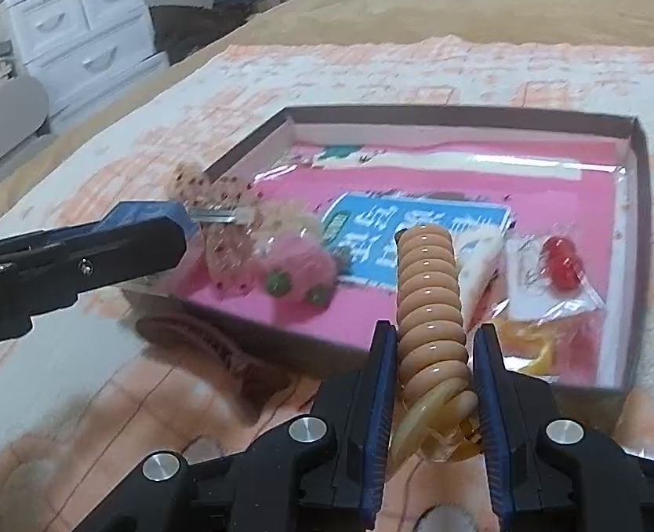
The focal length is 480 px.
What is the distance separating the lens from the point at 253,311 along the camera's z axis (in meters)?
0.283

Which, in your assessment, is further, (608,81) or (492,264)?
(608,81)

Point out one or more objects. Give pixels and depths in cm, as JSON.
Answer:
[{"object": "beige ribbed hair clip", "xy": [431, 307], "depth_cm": 11.8}, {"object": "pink fluffy clip", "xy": [298, 272], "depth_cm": 25.6}]

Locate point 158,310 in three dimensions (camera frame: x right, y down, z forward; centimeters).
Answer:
(-9.9, 2.7, 26.8)

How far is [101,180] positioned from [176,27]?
1392 mm

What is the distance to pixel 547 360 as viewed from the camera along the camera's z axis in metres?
0.180

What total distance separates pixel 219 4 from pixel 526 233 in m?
2.370

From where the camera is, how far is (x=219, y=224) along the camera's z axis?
0.992ft

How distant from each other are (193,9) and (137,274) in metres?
1.852

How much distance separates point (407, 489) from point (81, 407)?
0.190 m

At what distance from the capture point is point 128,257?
156 millimetres

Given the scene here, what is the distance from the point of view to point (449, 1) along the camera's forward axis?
83.5 cm

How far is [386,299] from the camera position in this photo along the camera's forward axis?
0.258 meters

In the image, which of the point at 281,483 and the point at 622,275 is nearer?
the point at 281,483

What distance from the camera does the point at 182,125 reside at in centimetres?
56.2

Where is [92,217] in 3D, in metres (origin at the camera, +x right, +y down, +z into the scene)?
(-0.240, -0.042, 0.444)

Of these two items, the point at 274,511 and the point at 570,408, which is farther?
the point at 570,408

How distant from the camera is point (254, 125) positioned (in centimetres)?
50.0
